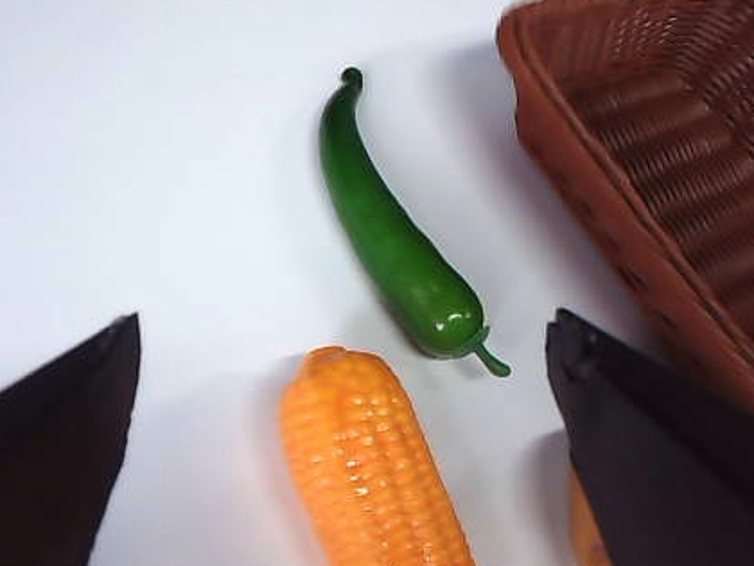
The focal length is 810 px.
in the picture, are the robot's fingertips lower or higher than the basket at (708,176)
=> Lower
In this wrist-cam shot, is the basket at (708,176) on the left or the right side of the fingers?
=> right
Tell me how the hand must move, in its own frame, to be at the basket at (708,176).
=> Right: 7.7 in, down: 3.3 in, forward: 11.8 in
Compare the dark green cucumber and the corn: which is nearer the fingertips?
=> corn
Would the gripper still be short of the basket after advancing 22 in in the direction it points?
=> No
